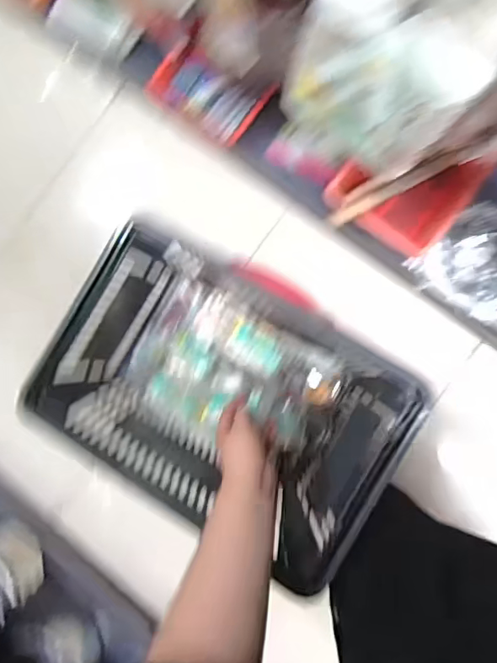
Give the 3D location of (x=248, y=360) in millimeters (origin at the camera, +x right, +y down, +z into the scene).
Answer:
(0, 47, 873)

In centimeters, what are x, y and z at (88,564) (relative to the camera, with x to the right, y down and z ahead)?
(-42.8, 61.8, 140.7)

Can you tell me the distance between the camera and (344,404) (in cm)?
87.9

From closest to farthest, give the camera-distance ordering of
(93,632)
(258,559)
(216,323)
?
(258,559), (216,323), (93,632)

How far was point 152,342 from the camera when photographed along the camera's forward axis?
3.085ft

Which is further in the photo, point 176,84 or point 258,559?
point 176,84

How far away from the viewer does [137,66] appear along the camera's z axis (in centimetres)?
122.4

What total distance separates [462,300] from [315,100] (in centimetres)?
65.2

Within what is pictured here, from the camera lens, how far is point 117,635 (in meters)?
1.365

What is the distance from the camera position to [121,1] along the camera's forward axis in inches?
42.36

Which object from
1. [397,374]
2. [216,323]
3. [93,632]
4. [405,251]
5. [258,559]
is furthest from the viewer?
[93,632]

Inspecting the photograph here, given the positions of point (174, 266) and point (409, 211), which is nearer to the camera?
point (174, 266)

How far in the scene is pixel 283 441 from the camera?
862mm

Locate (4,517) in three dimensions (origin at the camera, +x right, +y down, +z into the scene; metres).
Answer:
(-0.697, 0.528, 1.479)

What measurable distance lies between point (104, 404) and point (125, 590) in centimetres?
86.3

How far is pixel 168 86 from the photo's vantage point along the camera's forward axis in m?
1.231

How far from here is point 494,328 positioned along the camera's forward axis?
121.7 cm

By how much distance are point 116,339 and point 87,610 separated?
0.830 m

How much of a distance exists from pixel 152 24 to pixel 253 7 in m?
0.437

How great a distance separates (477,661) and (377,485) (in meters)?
0.330

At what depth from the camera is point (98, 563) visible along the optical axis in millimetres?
1421

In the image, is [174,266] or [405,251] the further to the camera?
[405,251]

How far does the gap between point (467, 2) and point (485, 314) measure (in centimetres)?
81.9
